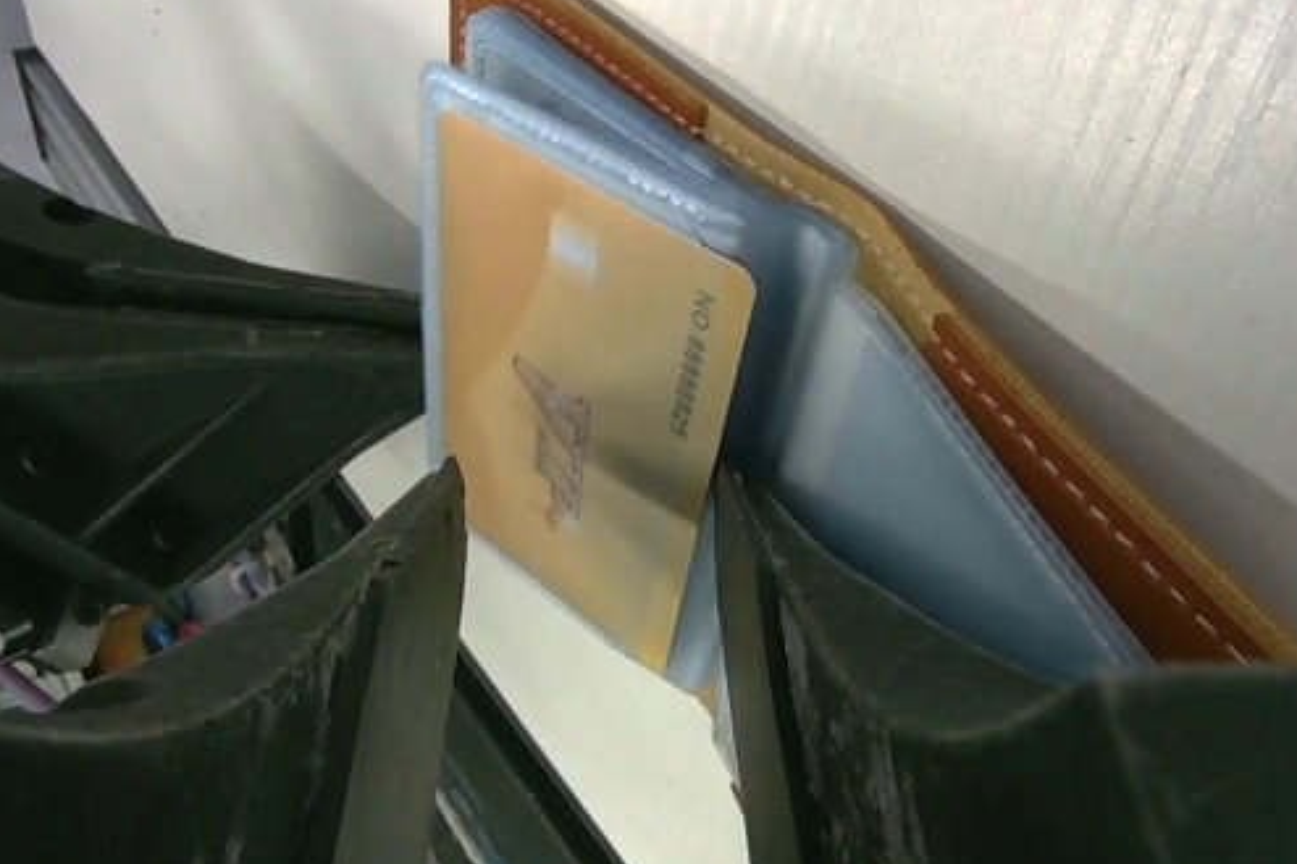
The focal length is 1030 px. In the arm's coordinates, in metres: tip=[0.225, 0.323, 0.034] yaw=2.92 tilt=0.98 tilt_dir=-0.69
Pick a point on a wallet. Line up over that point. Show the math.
Wallet: pixel (883, 418)
Going straight down, the gripper lands at: (620, 480)
Error right in the image: about 0.040 m
Error up in the image: about 0.027 m
Image right, in the arm's axes = (cos(yaw), sin(yaw)) = (cos(2.92), sin(2.92)) = (-0.976, 0.220)
Image up, in the arm's axes = (-sin(yaw), cos(yaw)) = (-0.220, -0.976)
Move = error right * image right + error up * image up = 0.040 * (-0.976, 0.220) + 0.027 * (-0.220, -0.976) = (-0.045, -0.018) m
New position = tip + move = (0.225, 0.323) + (-0.045, -0.018) = (0.180, 0.305) m
Distance to move = sqrt((-0.045)^2 + (-0.018)^2) = 0.048 m
Lined up before the move (within 0.02 m)? 0.048 >= 0.02, so no
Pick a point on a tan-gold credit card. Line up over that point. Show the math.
Tan-gold credit card: pixel (592, 332)
Going straight down, the gripper lands at: (620, 480)
Error right in the image: about -0.003 m
Error up in the image: about 0.024 m
Image right, in the arm's axes = (cos(yaw), sin(yaw)) = (cos(2.92), sin(2.92)) = (-0.976, 0.220)
Image up, in the arm's axes = (-sin(yaw), cos(yaw)) = (-0.220, -0.976)
Move = error right * image right + error up * image up = -0.003 * (-0.976, 0.220) + 0.024 * (-0.220, -0.976) = (-0.002, -0.024) m
New position = tip + move = (0.225, 0.323) + (-0.002, -0.024) = (0.223, 0.299) m
Distance to move = sqrt((-0.002)^2 + (-0.024)^2) = 0.024 m
Lined up before the move (within 0.02 m)? 0.024 >= 0.02, so no
